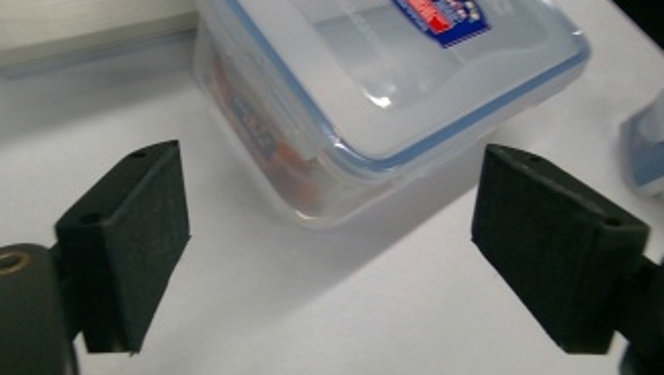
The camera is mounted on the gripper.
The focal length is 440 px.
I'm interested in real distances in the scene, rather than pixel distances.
I want to know how far the spot at (179, 80) is from the spot at (413, 215).
Answer: 142 mm
Is it the case that the spot at (490, 43) is closer to the camera than the spot at (181, 359)?
Answer: No
Estimate the camera's range to the spot at (529, 61).
Answer: 220 mm
Judging from the image, how far is the spot at (618, 120) from the spot at (529, 61)?
Answer: 194 mm
Which one is more in the foreground, the spot at (413, 215) or the spot at (219, 65)?
Answer: The spot at (219, 65)
